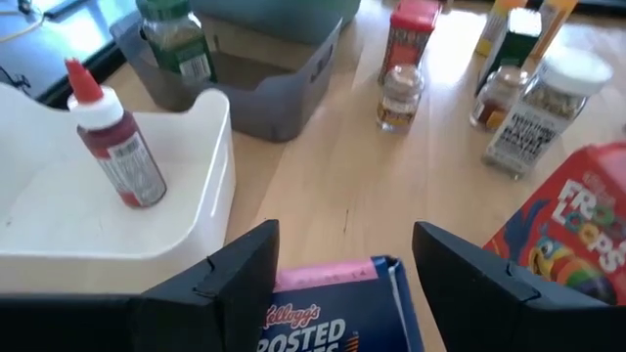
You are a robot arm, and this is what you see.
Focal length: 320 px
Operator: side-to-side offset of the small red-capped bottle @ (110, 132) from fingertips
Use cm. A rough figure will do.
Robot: 14cm to the left
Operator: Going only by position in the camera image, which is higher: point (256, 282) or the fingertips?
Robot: the fingertips
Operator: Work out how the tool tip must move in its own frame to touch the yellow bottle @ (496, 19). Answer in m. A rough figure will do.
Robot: 0.22m to the right, 0.11m up and 0.35m forward
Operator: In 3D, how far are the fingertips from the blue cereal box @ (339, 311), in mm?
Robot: 25mm
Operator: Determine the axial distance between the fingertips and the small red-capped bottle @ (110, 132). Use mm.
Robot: 106mm
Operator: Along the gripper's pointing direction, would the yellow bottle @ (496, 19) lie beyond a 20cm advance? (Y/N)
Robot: Y
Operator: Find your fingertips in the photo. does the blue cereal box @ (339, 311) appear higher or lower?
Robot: lower
